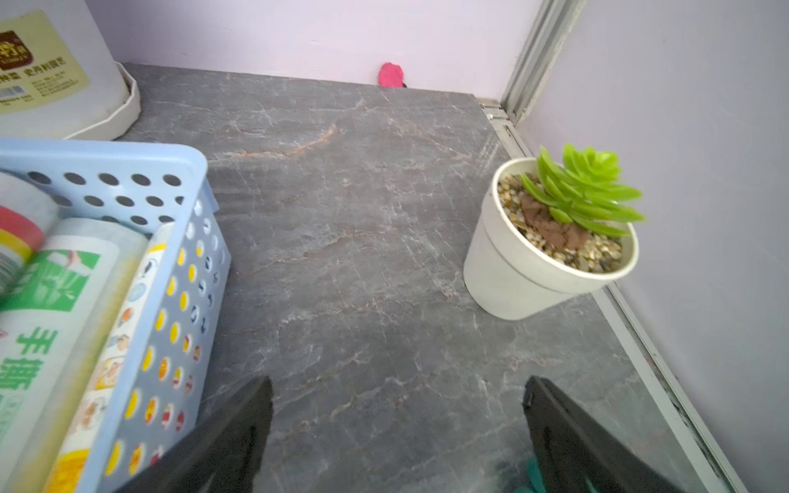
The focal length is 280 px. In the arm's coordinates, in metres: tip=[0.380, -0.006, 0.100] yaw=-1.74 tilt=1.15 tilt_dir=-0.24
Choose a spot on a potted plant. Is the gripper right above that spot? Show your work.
Potted plant: pixel (554, 243)
Spot straight below the gripper: (373, 431)
Error right in the image: about 0.097 m
Error up in the image: about 0.083 m
Image right, in the arm's axes = (cos(yaw), sin(yaw)) = (cos(-1.74), sin(-1.74)) = (-0.168, -0.986)
Image up, in the arm's axes = (-sin(yaw), cos(yaw)) = (0.986, -0.168)
Move = error right * image right + error up * image up = 0.097 * (-0.168, -0.986) + 0.083 * (0.986, -0.168) = (0.066, -0.110) m
Goal = tip + move = (0.380, -0.006) + (0.066, -0.110) = (0.446, -0.116) m
Distance to move = sqrt(0.066^2 + (-0.110)^2) = 0.128 m
Lined up (within 0.02 m)? 0.128 >= 0.02, so no
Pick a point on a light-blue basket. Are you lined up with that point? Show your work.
Light-blue basket: pixel (154, 175)
Spot straight below the gripper: (373, 431)
Error right in the image: about -0.134 m
Error up in the image: about 0.101 m
Image right, in the arm's axes = (cos(yaw), sin(yaw)) = (cos(-1.74), sin(-1.74)) = (-0.168, -0.986)
Image up, in the arm's axes = (-sin(yaw), cos(yaw)) = (0.986, -0.168)
Move = error right * image right + error up * image up = -0.134 * (-0.168, -0.986) + 0.101 * (0.986, -0.168) = (0.122, 0.115) m
Goal = tip + move = (0.380, -0.006) + (0.122, 0.115) = (0.502, 0.109) m
Distance to move = sqrt(0.122^2 + 0.115^2) = 0.168 m
Lined up (within 0.02 m)? 0.168 >= 0.02, so no
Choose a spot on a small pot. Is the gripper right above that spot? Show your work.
Small pot: pixel (516, 281)
Spot straight below the gripper: (373, 431)
Error right in the image: about 0.080 m
Error up in the image: about 0.070 m
Image right, in the arm's axes = (cos(yaw), sin(yaw)) = (cos(-1.74), sin(-1.74)) = (-0.168, -0.986)
Image up, in the arm's axes = (-sin(yaw), cos(yaw)) = (0.986, -0.168)
Move = error right * image right + error up * image up = 0.080 * (-0.168, -0.986) + 0.070 * (0.986, -0.168) = (0.056, -0.091) m
Goal = tip + move = (0.380, -0.006) + (0.056, -0.091) = (0.436, -0.097) m
Distance to move = sqrt(0.056^2 + (-0.091)^2) = 0.107 m
Lined up (within 0.02 m)? 0.107 >= 0.02, so no
